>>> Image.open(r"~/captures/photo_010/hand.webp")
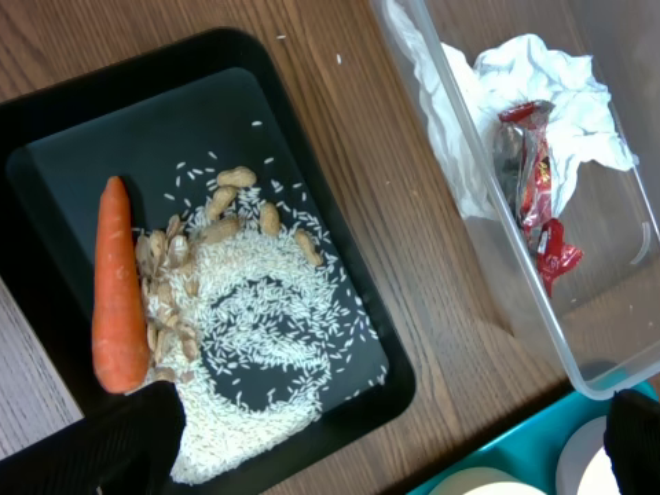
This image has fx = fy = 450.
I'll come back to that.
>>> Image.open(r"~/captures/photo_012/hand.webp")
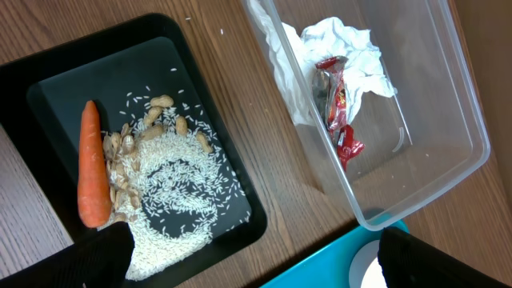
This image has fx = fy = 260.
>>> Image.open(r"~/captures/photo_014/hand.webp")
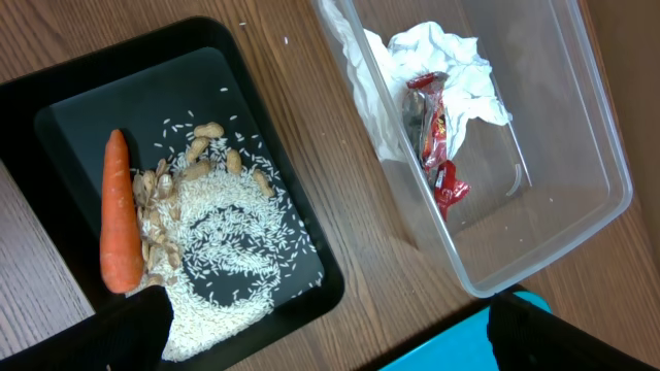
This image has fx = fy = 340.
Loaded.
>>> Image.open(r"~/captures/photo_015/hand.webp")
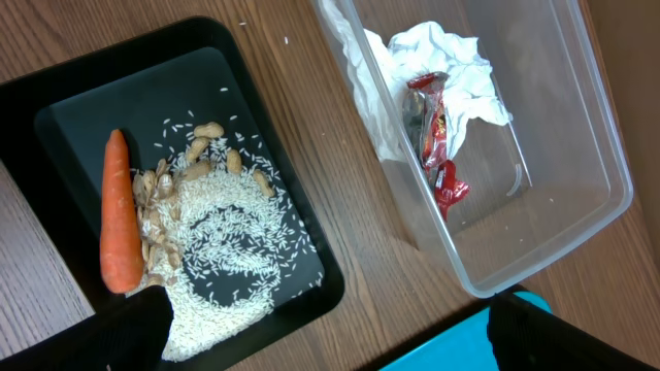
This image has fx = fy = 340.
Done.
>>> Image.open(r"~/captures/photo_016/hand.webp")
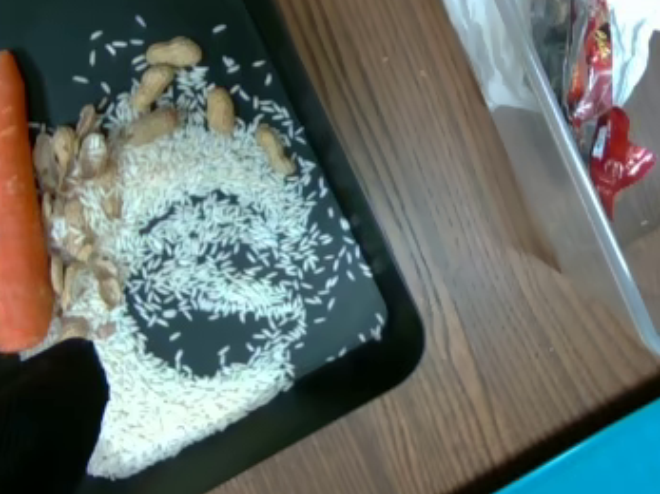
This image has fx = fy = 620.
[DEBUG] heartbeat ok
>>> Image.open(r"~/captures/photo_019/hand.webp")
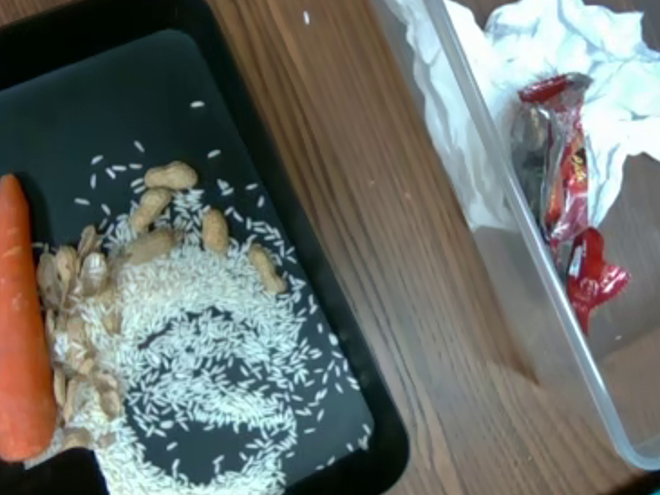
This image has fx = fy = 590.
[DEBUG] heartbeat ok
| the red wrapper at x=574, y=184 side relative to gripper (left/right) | right |
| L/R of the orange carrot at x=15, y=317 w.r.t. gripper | left |
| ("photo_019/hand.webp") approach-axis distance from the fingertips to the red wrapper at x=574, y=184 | 9 in |
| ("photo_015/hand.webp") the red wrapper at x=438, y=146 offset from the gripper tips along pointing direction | 8 in |
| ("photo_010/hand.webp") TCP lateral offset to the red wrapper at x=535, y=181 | right 4 in |
